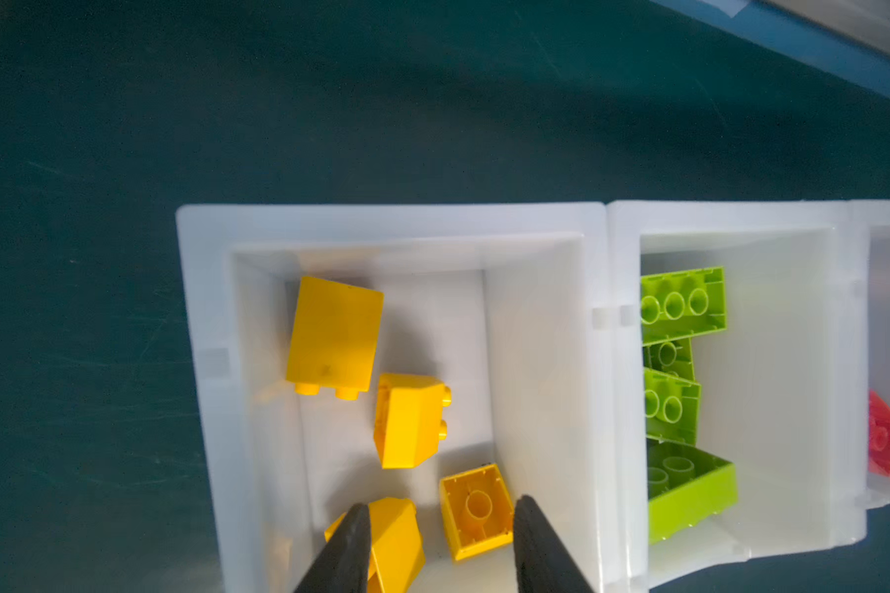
Am I closer to the taller yellow brick located at (335,330) or to the green brick located at (682,297)?
1) the green brick 2) the taller yellow brick
2
